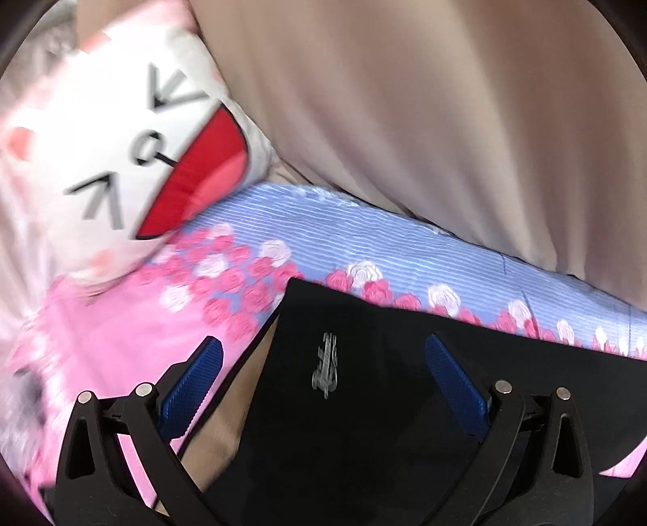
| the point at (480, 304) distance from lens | 22.0 cm |
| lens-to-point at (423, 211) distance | 25.3 cm |
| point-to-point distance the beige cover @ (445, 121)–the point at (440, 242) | 15.6 cm |
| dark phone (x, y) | dark phone not visible |
